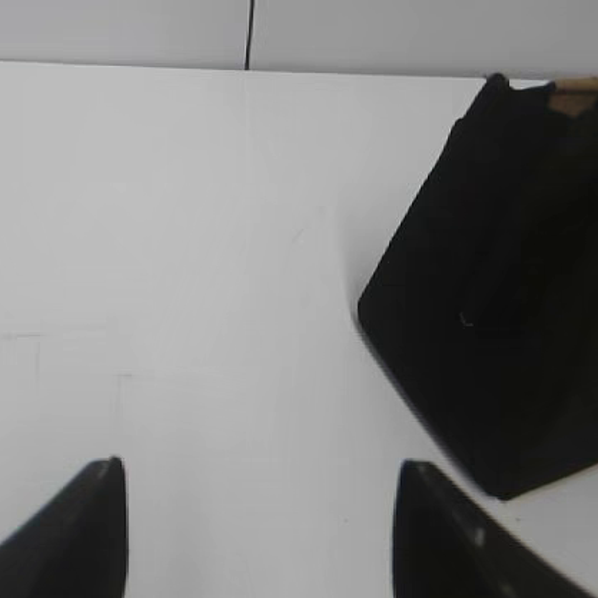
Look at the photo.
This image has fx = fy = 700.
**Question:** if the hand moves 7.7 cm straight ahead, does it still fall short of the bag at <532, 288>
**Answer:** Yes.

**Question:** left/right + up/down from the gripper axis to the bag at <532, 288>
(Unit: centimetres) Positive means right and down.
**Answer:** +12.1, +2.5

